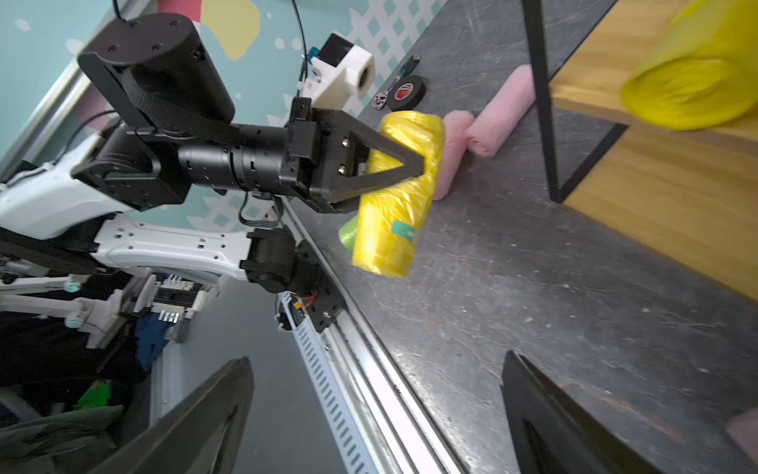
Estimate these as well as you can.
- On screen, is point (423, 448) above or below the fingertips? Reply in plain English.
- Point (423, 448) appears below the fingertips in the frame.
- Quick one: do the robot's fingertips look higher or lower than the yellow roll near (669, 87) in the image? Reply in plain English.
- The robot's fingertips are lower in the image.
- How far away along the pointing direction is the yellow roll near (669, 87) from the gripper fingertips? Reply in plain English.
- The yellow roll near (669, 87): 10.1 centimetres.
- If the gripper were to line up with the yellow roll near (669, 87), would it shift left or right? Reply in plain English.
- Easy: right.
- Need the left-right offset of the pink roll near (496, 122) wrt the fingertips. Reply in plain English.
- My estimate is 17.9 centimetres to the right.
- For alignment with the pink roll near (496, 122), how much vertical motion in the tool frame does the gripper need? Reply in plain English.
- Approximately 4.4 centimetres up.
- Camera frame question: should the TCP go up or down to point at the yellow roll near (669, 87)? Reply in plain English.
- It has to go up to point at the yellow roll near (669, 87).
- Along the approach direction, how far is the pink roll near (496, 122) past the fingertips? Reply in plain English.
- 35.7 centimetres in the pointing direction.
